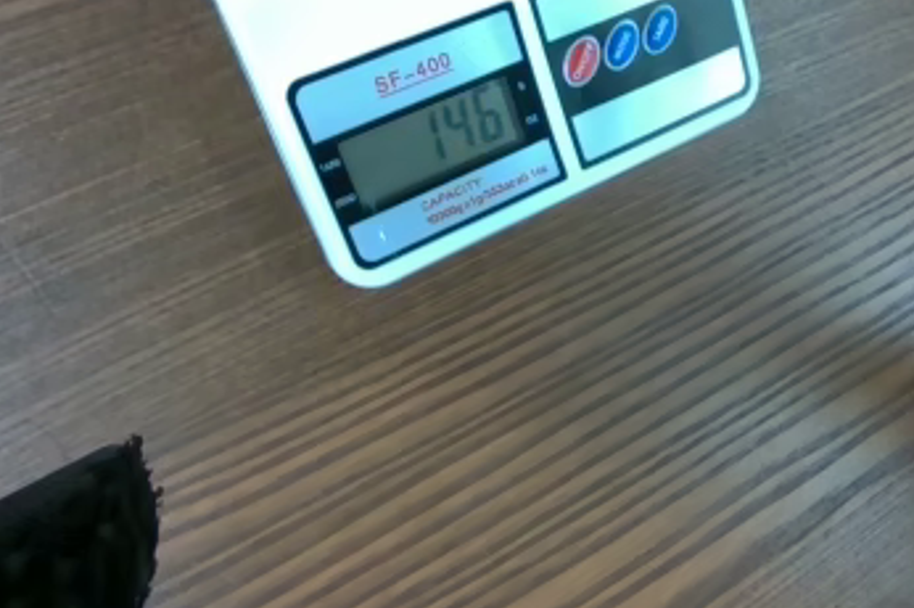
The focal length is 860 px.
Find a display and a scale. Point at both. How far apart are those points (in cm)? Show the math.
Display: at (416, 152), depth ≈ 23.9 cm
Scale: at (484, 64), depth ≈ 24.3 cm
Difference in the image plane ≈ 3.1 cm
Depth difference = 24.3 − 23.9 = 0.4 cm
Distance = √(difference in the image plane² + depth difference²) = √(3.1² + 0.4²) = 3.1 cm
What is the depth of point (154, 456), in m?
0.23
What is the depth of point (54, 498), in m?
0.08
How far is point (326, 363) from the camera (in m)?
0.25
